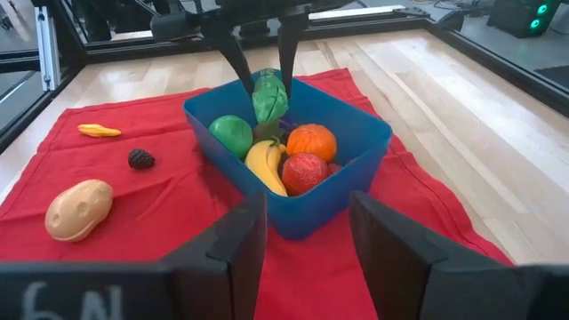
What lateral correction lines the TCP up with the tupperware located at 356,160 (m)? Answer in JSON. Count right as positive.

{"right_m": 0.046}

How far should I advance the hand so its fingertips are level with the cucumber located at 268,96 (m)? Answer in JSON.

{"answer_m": 0.180}

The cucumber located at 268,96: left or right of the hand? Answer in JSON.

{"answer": "left"}

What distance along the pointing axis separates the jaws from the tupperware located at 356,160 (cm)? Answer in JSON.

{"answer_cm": 11.4}

